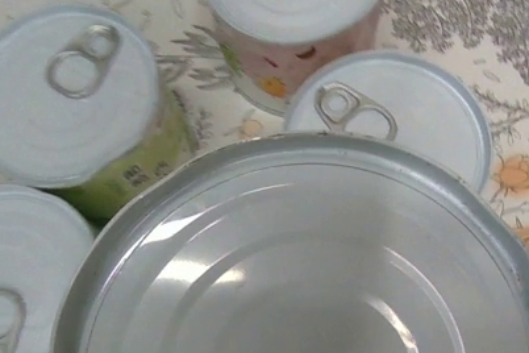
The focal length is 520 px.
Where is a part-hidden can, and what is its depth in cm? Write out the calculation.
Position in the image: (399, 113)
Edge pixels: (307, 80), (490, 139)
Size in the image = sqrt((490 - 307)^2 + (139 - 80)^2) = 192 px
Actual size: about 6.9 cm
Distance from the camera = focal length * actual size / size in the image = 520 * 6.9 / 192 = 18.7 cm
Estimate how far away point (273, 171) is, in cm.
7.8
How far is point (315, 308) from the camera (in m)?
0.076
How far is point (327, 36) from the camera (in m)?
0.195
